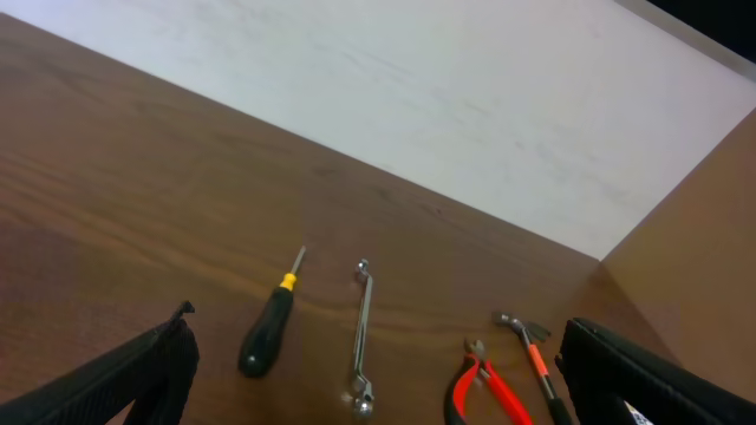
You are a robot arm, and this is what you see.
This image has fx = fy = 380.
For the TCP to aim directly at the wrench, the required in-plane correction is 9 millimeters to the left and 158 millimeters down.
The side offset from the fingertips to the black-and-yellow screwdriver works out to 76 millimeters to the left.
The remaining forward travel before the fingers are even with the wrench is 117 millimeters.
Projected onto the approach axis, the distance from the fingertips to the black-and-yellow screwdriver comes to 121 millimeters.
